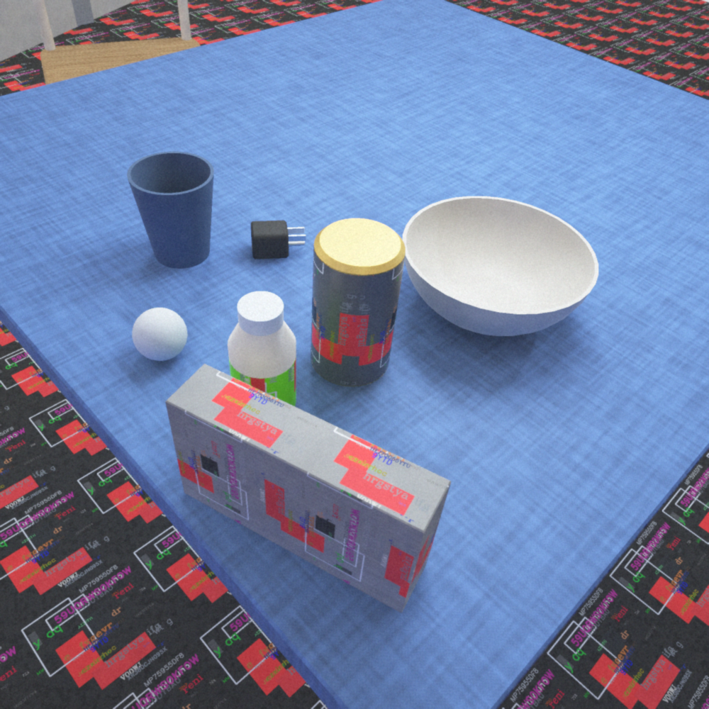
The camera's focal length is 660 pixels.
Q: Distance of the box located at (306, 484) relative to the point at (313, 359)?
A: about 18.3 centimeters
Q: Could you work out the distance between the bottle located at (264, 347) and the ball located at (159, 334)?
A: about 12.0 centimeters
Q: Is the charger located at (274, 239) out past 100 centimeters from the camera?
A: nope
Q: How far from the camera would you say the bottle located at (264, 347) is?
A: about 43.3 centimeters
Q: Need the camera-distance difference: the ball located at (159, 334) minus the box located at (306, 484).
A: about 14.7 centimeters
